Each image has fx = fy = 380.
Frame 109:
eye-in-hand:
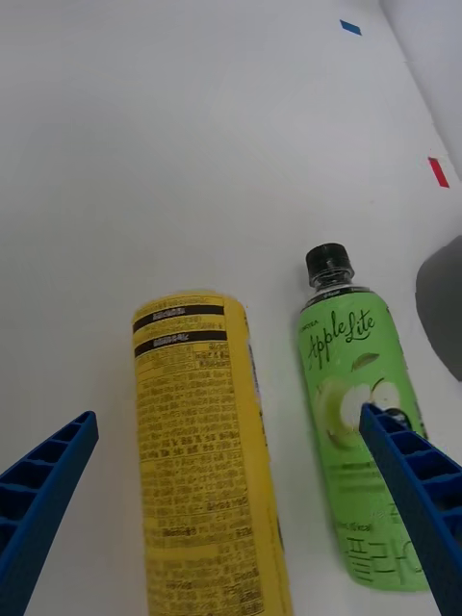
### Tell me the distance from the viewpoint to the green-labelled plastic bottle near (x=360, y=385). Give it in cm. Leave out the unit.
21.6

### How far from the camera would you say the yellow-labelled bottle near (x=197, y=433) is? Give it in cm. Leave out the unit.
16.2

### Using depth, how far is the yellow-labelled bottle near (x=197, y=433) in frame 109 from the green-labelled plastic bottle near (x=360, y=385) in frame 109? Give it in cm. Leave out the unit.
10.4

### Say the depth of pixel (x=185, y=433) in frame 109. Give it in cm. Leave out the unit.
16.3

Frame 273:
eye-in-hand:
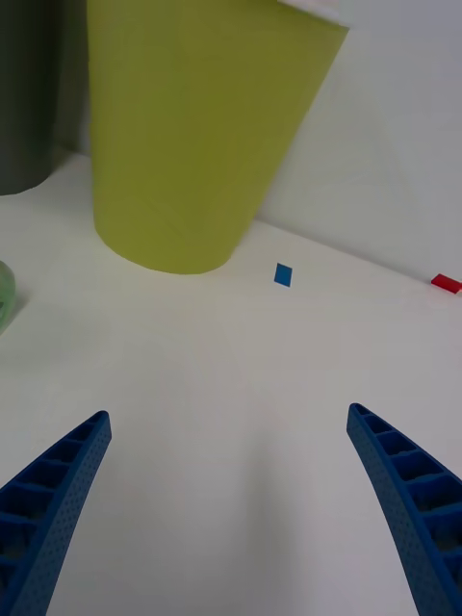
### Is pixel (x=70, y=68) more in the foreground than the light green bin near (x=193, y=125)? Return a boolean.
false

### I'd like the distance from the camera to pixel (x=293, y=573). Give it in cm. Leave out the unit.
21.8

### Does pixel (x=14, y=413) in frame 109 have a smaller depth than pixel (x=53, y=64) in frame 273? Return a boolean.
true

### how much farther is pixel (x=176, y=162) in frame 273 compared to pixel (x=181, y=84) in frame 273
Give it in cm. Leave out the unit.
4.3

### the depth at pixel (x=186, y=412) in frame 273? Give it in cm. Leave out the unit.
27.1

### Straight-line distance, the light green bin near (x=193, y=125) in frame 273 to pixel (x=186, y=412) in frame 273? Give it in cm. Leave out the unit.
20.4

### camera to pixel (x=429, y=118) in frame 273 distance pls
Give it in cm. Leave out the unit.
39.7

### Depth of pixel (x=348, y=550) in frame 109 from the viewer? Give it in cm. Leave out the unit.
20.6

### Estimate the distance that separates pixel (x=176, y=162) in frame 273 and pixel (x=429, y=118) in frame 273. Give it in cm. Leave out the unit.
29.1

